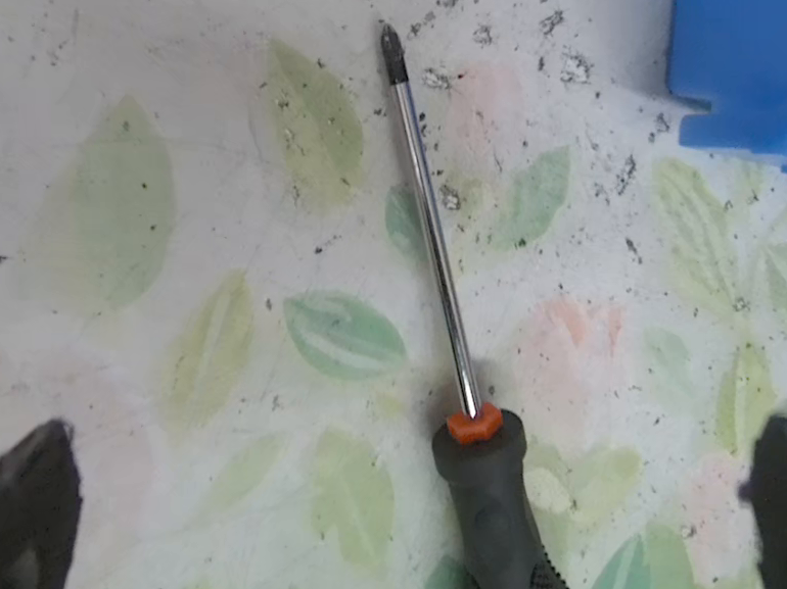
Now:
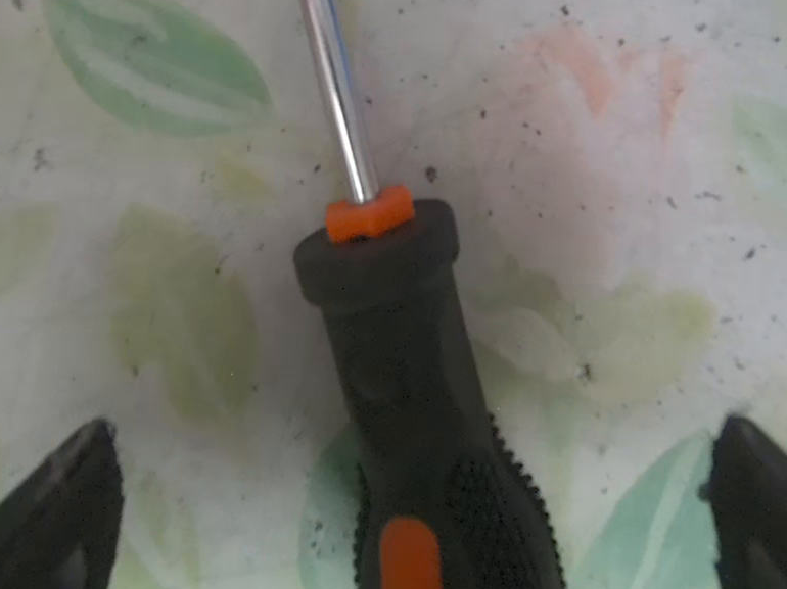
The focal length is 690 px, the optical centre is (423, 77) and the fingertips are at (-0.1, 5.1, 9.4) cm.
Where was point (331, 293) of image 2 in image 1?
[458, 472]
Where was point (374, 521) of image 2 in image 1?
out of view
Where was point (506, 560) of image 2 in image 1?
out of view
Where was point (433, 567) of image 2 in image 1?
out of view
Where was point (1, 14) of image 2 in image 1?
[259, 314]
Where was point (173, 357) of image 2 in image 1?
[345, 524]
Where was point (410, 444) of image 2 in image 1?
[508, 559]
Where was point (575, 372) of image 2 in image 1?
[568, 505]
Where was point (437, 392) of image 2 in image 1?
[523, 527]
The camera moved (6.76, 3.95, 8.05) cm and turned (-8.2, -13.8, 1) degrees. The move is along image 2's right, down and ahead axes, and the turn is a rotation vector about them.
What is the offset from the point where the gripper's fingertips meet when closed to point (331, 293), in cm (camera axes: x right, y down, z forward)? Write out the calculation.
Match in image 1: (458, 472)
Lens distortion: small
Corrected for the turn = (458, 472) rotated by (8.2, 13.8, -1) degrees = (628, 361)
Disparity in x = 628 - 331 = 297 px
Pixels from centre = 628 - 423 = 205 px
Depth = (focal length * move right - pixels from centre * move ahead) / disparity = (690 * 6.76 - 205 * 8.05) / 297 = (4664.4 - 1650.25) / 297 = 3014.15 / 297 = 10.1 cm
Right of the camera ≈ -1.3 cm
Down from the camera ≈ 3.0 cm
Offset = (right, down, depth) - fingertips = (-1.3, 3.0, 10.1) - (-0.1, 5.1, 9.4) = (-1.2, -2.1, 0.7) cm
Between the fingers? no
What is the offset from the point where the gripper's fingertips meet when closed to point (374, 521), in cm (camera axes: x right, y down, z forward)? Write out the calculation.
Match in image 1: out of view, so can't triangulate
Depth by eye ≈ 9.9 cm
Right of the camera ≈ -0.7 cm
Down from the camera ≈ 6.0 cm
Offset = (right, down, depth) - fingertips = (-0.7, 6.0, 9.9) - (-0.1, 5.1, 9.4) = (-0.6, 0.9, 0.5) cm
Between the fingers? yes
